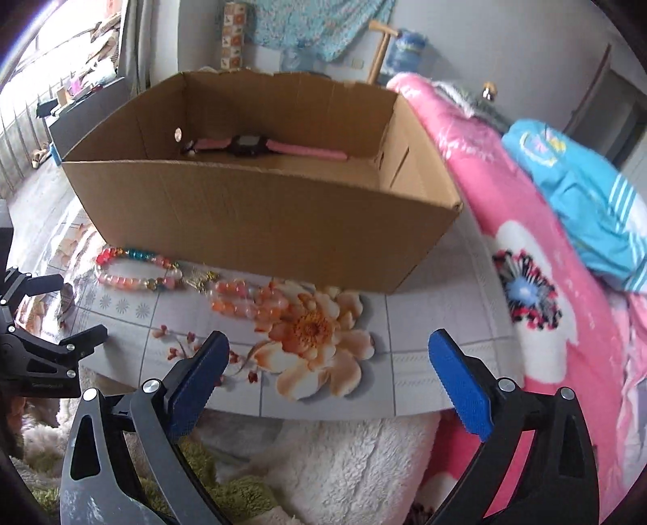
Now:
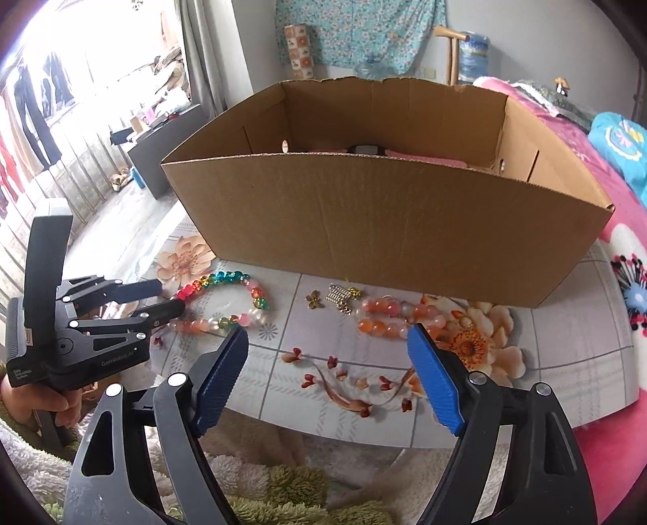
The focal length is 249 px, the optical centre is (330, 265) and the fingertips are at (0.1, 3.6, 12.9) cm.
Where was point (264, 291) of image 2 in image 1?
[140, 275]
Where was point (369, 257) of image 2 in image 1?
[228, 247]
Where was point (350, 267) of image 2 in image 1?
[211, 254]
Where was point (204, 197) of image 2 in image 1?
[91, 192]
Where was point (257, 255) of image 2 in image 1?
[135, 242]
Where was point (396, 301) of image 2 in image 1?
[246, 284]
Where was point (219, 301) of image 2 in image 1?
[105, 285]
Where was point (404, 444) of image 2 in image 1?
[254, 413]
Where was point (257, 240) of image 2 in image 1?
[132, 229]
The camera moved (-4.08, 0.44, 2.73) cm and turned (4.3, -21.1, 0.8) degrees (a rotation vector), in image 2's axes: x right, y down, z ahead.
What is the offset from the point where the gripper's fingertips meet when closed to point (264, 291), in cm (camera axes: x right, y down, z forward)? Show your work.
Same point in image 1: (140, 275)
Lens distortion: too large to triangulate
Estimated depth ≈ 19.1 cm
Right of the camera = (x − centre x) × depth ÷ focal length = (264 − 330) × 19.1 ÷ 249 = -5.1 cm
Down from the camera = (y − centre y) × depth ÷ focal length = (291 − 265) × 19.1 ÷ 249 = 2.0 cm
From the fingertips = (right, down, depth) − fingertips = (-5.1, 2.0, 19.1) − (0.1, 3.6, 12.9) = (-5.2, -1.6, 6.2) cm
Between the fingers? no
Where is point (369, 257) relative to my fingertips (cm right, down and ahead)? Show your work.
Same point in image 1: (228, 247)
Lens distortion: too large to triangulate
Estimated depth ≈ 15.6 cm
Right of the camera = (x − centre x) × depth ÷ focal length = (369 − 330) × 15.6 ÷ 249 = 2.4 cm
Down from the camera = (y − centre y) × depth ÷ focal length = (257 − 265) × 15.6 ÷ 249 = -0.5 cm
From the fingertips = (right, down, depth) − fingertips = (2.4, -0.5, 15.6) − (0.1, 3.6, 12.9) = (2.3, -4.1, 2.7) cm
Between the fingers? no
